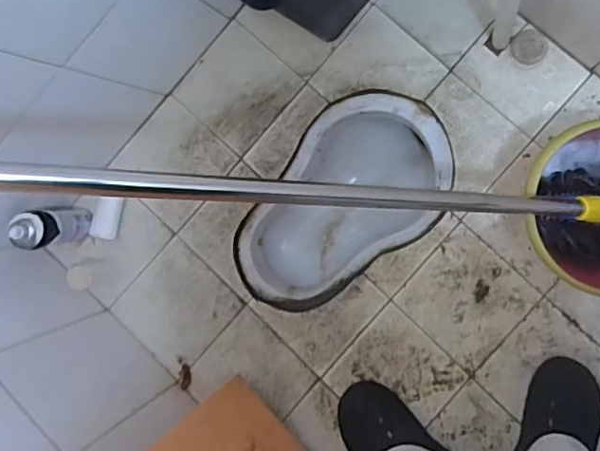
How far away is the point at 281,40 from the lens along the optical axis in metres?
1.063

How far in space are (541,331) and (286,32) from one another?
0.734 m

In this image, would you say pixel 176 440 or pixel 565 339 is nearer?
pixel 176 440

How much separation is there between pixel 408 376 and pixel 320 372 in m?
0.165

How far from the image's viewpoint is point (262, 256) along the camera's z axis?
3.841ft

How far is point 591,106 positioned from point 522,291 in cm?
35.4

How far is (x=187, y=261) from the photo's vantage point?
1161 millimetres

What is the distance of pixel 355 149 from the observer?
1.178 m

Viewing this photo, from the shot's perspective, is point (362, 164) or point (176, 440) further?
point (362, 164)

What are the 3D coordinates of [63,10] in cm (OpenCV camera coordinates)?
(-32.8, -30.5, 80.5)

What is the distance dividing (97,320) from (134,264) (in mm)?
121

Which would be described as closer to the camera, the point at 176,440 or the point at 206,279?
the point at 176,440

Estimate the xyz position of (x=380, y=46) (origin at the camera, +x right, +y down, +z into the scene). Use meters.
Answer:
(0.153, -0.338, 1.007)

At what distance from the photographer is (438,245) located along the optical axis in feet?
3.373

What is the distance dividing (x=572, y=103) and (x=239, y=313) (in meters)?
0.741

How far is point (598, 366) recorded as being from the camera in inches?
37.57

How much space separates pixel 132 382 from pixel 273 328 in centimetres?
25.4

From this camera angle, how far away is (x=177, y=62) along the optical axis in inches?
42.23

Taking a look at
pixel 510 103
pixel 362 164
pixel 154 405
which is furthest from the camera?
pixel 362 164

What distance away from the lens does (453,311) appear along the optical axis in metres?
1.028

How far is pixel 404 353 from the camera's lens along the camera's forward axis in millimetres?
1060

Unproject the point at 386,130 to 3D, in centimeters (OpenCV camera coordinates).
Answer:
(18.8, -20.5, 116.9)

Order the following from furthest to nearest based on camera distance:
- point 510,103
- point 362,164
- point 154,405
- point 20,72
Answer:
point 362,164 > point 154,405 > point 510,103 > point 20,72
